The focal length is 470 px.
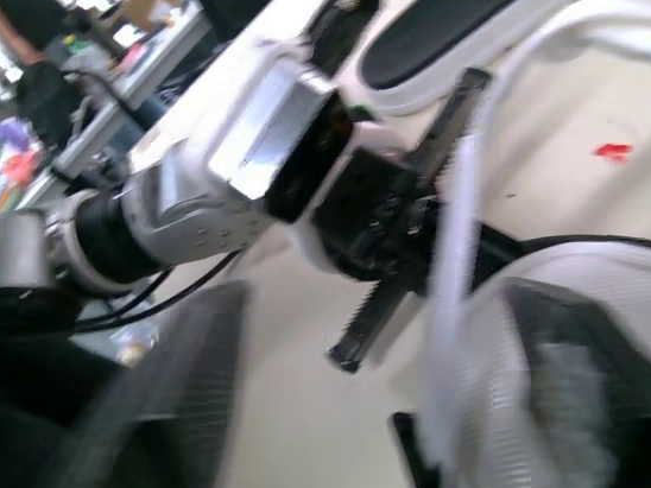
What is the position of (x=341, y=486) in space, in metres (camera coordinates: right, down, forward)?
(0.007, 0.099, 0.185)

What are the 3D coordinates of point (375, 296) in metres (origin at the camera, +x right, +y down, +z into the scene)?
(0.020, 0.021, 0.186)

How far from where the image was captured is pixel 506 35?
0.876 feet

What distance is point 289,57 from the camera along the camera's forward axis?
122 mm

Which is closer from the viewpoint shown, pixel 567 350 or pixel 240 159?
pixel 567 350

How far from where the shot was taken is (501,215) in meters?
0.207

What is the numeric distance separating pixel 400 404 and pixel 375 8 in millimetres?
145

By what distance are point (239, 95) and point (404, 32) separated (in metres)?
0.223

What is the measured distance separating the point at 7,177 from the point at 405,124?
1420 millimetres

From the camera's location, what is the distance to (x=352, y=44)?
14.0cm

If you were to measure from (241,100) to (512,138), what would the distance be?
0.157 meters

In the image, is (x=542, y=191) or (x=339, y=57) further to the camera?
(x=542, y=191)

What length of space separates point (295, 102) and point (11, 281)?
0.220m

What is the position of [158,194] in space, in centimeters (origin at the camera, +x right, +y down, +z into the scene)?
(-8.3, -2.5, 23.7)

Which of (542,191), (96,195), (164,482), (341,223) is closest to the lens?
(164,482)

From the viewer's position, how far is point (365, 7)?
0.445 ft

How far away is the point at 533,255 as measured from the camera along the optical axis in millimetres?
113

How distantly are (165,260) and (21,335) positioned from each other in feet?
0.337

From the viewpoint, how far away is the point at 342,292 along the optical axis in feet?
0.815

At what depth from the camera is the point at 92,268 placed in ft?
0.860

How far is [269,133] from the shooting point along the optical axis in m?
0.121

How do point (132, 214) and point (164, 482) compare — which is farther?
point (132, 214)

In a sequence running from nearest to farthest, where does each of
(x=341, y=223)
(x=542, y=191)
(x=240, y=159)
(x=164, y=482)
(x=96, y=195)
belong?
1. (x=164, y=482)
2. (x=240, y=159)
3. (x=341, y=223)
4. (x=542, y=191)
5. (x=96, y=195)
